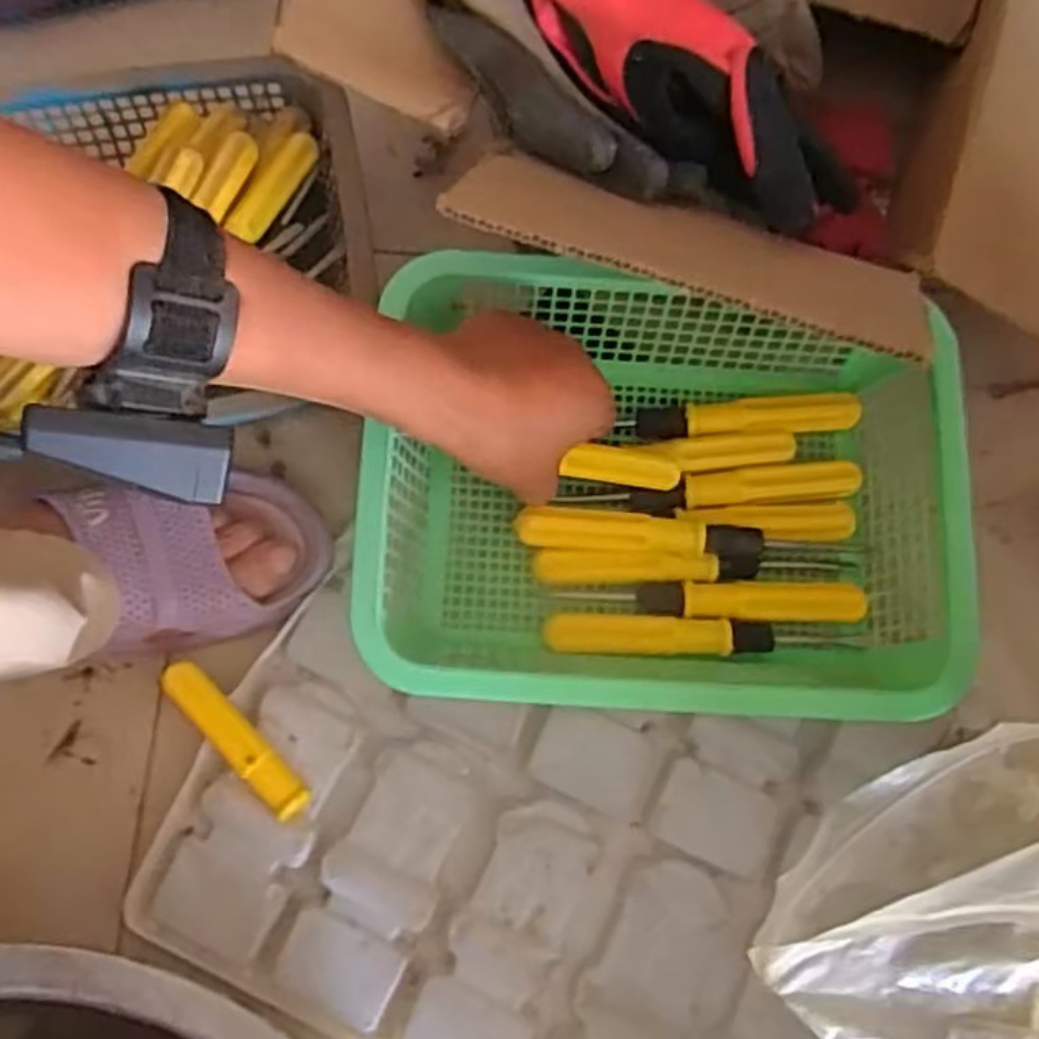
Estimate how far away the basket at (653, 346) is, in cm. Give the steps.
Edges: (356, 492), (971, 492)
Physical span ~ 30.7 cm
Span in the image = 971 - 356 = 615 px
Focal length ~ 920 px
Depth = focal length * physical span / span in the image = 920 * 30.7 / 615 = 45.9 cm
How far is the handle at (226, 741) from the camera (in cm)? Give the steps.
Edges: (167, 665), (302, 813)
Physical span ~ 10.1 cm
Span in the image = sqrt((302 - 167)**2 + (813 - 665)**2) = 200 px
Depth = focal length * physical span / span in the image = 920 * 10.1 / 200 = 46.5 cm
